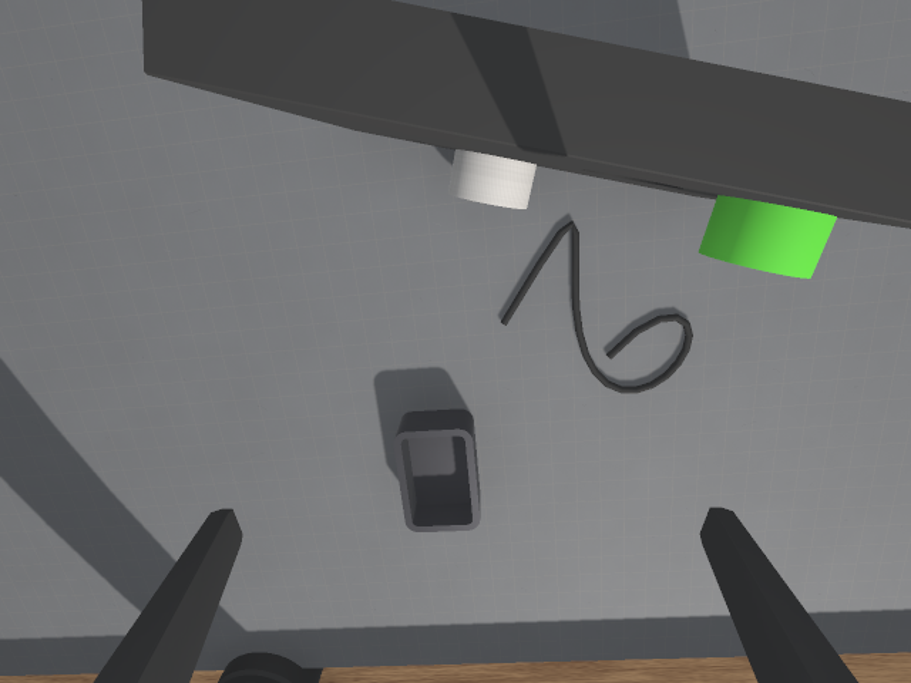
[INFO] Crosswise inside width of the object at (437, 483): 45 millimetres
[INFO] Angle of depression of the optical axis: 70 deg
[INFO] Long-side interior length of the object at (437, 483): 74 millimetres
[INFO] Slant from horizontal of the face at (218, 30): 0 deg
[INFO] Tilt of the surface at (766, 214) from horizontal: 33 deg
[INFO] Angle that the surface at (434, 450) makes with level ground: 0 deg
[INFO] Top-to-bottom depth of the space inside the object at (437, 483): 25 millimetres
